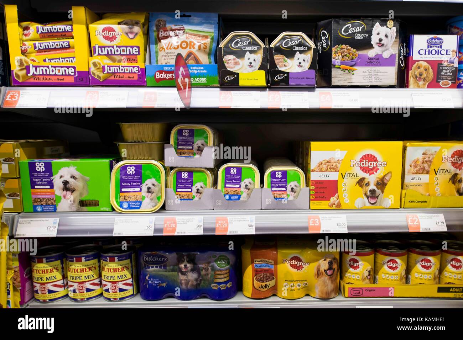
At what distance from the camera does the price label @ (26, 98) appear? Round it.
0.68 metres.

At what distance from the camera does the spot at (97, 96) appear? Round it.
0.69 metres.

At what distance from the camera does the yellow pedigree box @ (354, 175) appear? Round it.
0.73 metres.

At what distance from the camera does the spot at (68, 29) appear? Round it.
0.71 metres.

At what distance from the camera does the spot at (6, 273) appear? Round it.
0.70 metres.

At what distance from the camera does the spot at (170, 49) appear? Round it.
0.74 metres.

